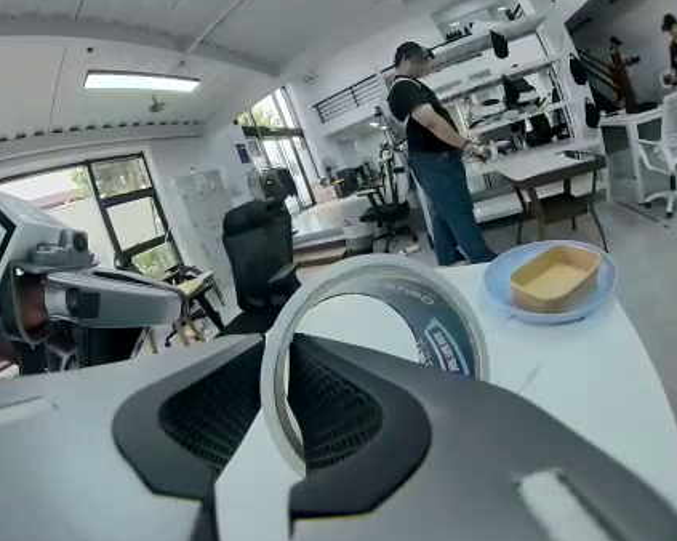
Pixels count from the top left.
spatial distance the spot at (293, 50) to the spot at (252, 141) (feet):
8.5
depth at the spot at (252, 141) (feet):
15.1
the spot at (293, 50) compared to the spot at (248, 197), nearer:
spot at (293, 50)
